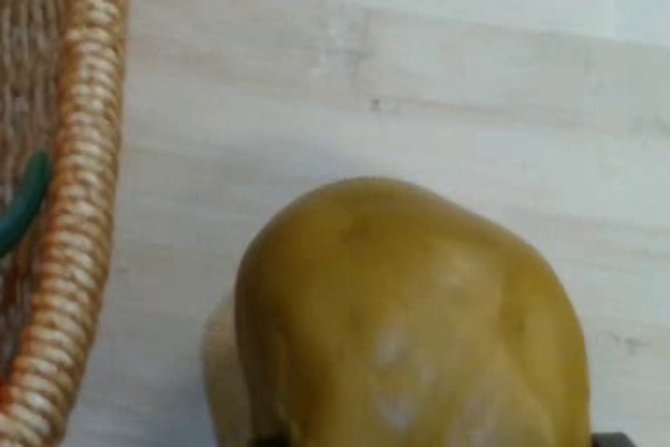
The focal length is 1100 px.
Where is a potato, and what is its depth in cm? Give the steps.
Location: (416, 394)
Endpoints: (287, 441), (588, 395)
Span in pixels = sqrt((588 - 287)^2 + (441 - 395)^2) = 304 px
True span ≈ 4.7 cm
Depth = focal length * true span / span in pixels = 1100 * 4.7 / 304 = 17.0 cm
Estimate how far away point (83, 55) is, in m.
0.19
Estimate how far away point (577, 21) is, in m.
0.28
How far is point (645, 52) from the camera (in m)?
0.28
